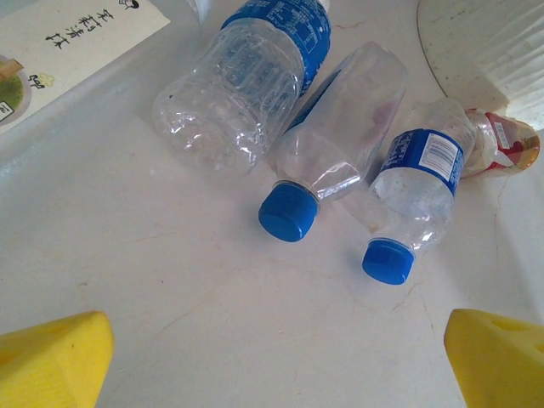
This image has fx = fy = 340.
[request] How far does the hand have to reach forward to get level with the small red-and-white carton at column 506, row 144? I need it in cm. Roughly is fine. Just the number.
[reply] 21
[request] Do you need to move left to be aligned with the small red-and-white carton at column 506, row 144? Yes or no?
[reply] No
